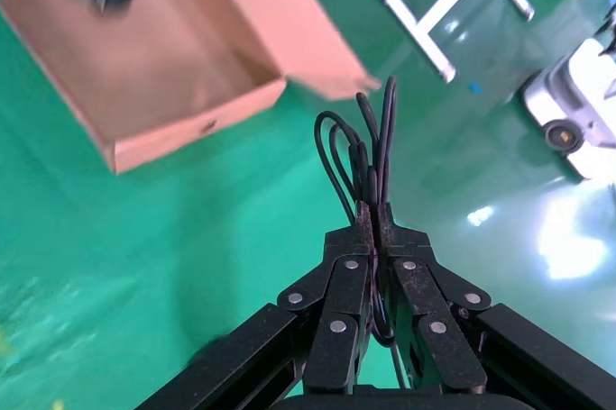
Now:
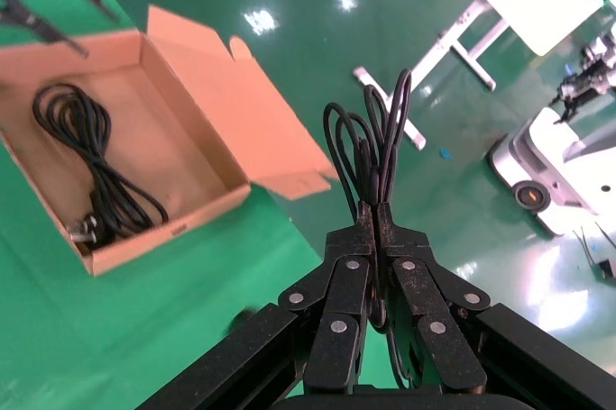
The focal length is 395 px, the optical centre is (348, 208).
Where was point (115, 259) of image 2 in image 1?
[139, 153]
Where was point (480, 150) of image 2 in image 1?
[512, 84]
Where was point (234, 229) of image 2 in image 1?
[265, 133]
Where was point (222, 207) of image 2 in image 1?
[253, 106]
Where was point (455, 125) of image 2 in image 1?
[487, 57]
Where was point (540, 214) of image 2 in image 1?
[570, 156]
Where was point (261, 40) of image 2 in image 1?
out of view
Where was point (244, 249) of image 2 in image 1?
[277, 156]
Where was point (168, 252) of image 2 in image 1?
[194, 154]
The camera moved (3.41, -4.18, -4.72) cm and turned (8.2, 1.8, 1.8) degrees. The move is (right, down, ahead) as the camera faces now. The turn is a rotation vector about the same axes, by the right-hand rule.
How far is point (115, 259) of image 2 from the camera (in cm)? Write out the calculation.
In image 1: (139, 153)
Lens distortion: small
Corrected for the turn = (139, 153) rotated by (-8.2, -1.8, -1.8) degrees = (124, 216)
Shift in y = 216 - 259 = -43 px
Pixels from centre = 216 - 208 = 8 px
Depth = (focal length · move down - pixels from centre · move ahead) / shift = (395 · (-4.18) - 8 · (-4.72)) / (-43) = (-1651.1 - (-37.76)) / (-43) = -1613.34 / (-43) = 37.5 cm
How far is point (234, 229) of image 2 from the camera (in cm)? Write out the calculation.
In image 1: (265, 133)
Lens distortion: small
Corrected for the turn = (265, 133) rotated by (-8.2, -1.8, -1.8) degrees = (252, 193)
Shift in y = 193 - 229 = -36 px
Pixels from centre = 193 - 208 = -15 px
Depth = (focal length · move down - pixels from centre · move ahead) / shift = (395 · (-4.18) - (-15) · (-4.72)) / (-36) = (-1651.1 - 70.8) / (-36) = -1721.9 / (-36) = 47.8 cm
